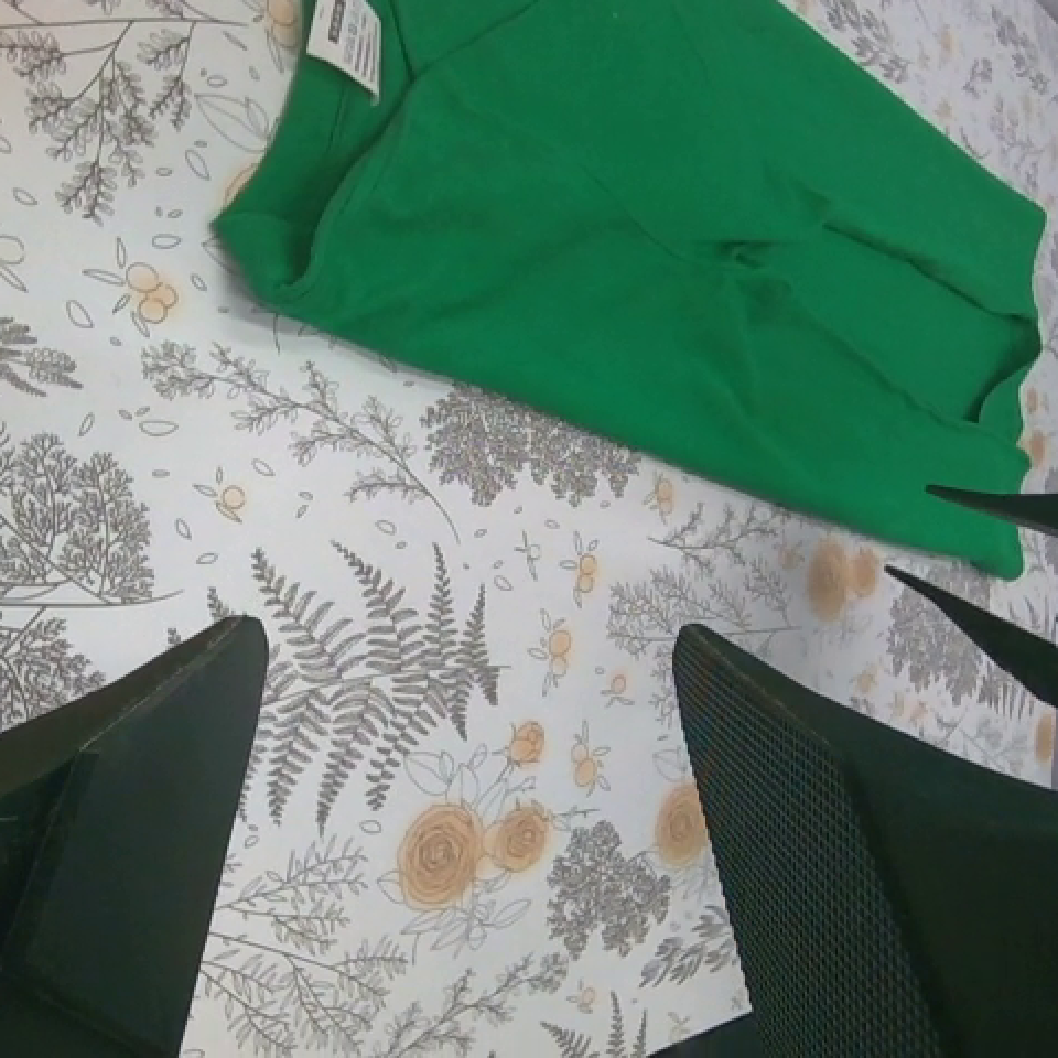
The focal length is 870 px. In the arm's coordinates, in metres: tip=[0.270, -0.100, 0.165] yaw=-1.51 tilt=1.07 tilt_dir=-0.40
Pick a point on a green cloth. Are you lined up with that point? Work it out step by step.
Green cloth: at (655, 221)
Spot straight below the gripper: (158, 602)
Error right in the picture ≈ 0.198 m
Error up in the picture ≈ 0.159 m
Picture right, in the arm's axes = (cos(yaw), sin(yaw)) = (cos(-1.51), sin(-1.51)) = (0.061, -0.998)
Picture up, in the arm's axes = (-sin(yaw), cos(yaw)) = (0.998, 0.061)
Move = error right × picture right + error up × picture up = 0.198 × (0.061, -0.998) + 0.159 × (0.998, 0.061) = (0.171, -0.188) m
Goal = tip + move = (0.270, -0.100) + (0.171, -0.188) = (0.441, -0.288) m
Distance to move = √(0.171² + (-0.188)²) = 0.254 m
Lined up (within 0.02 m)? 0.254 ≥ 0.02, so no
